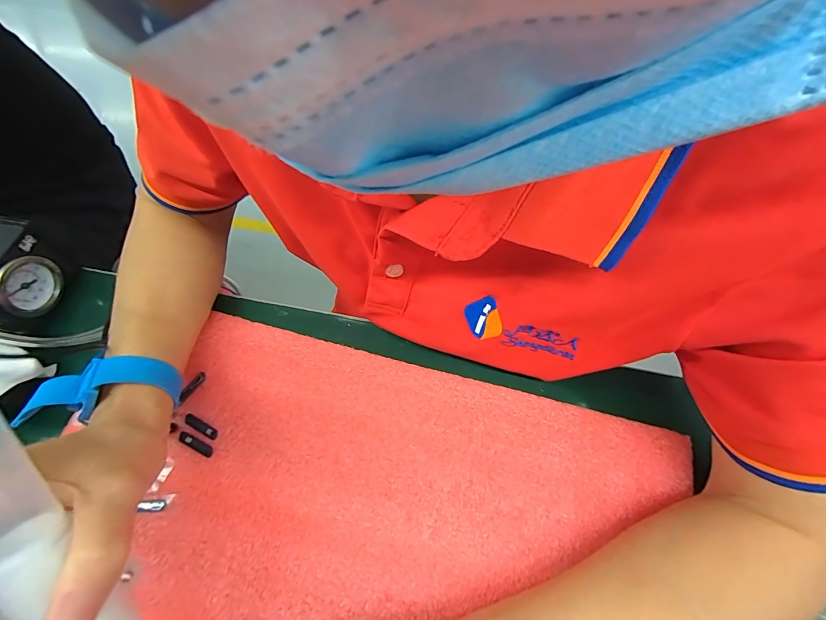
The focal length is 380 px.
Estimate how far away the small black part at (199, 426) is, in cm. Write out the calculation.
Opposite edges: (185, 416), (217, 436)
Actual size ≈ 2.6 cm
Apparent size = sqrt((217 - 185)^2 + (436 - 416)^2) = 38 px
Distance = focal length * actual size / apparent size = 380 * 2.6 / 38 = 26.0 cm
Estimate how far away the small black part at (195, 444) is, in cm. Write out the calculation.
Opposite edges: (179, 434), (212, 453)
Actual size ≈ 2.6 cm
Apparent size = sqrt((212 - 179)^2 + (453 - 434)^2) = 38 px
Distance = focal length * actual size / apparent size = 380 * 2.6 / 38 = 26.0 cm
